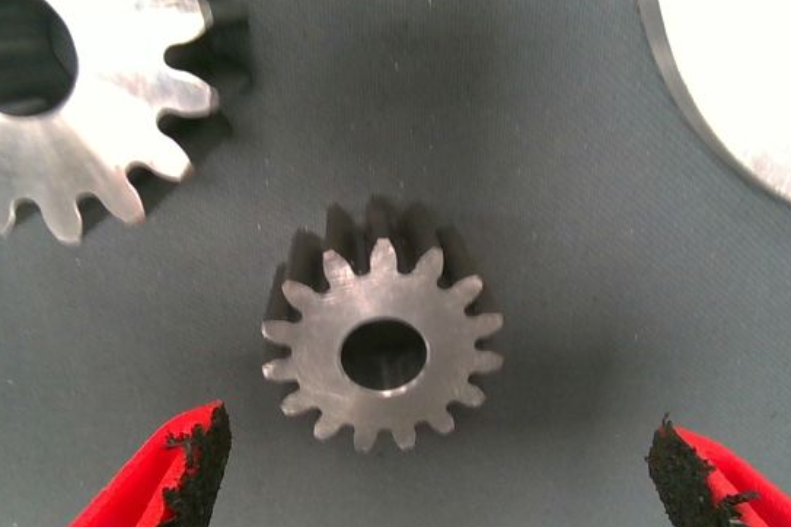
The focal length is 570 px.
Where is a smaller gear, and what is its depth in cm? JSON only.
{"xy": [373, 286], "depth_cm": 9.4}
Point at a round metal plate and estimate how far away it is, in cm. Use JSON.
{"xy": [743, 16], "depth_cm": 9.5}
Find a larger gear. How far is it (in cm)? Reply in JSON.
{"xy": [56, 143], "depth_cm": 7.5}
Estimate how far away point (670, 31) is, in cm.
9.6
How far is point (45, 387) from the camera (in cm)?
12.7
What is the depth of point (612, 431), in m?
0.145
